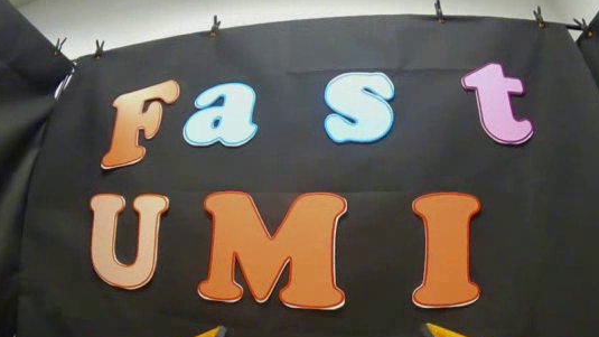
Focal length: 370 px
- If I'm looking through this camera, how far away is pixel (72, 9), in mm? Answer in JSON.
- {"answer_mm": 2561}
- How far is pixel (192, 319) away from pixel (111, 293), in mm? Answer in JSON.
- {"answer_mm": 276}
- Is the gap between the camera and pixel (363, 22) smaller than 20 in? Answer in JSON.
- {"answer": false}
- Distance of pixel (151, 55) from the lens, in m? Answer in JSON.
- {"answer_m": 1.305}
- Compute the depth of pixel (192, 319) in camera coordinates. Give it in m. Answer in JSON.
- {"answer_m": 0.766}
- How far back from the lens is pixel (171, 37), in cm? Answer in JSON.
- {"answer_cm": 134.5}
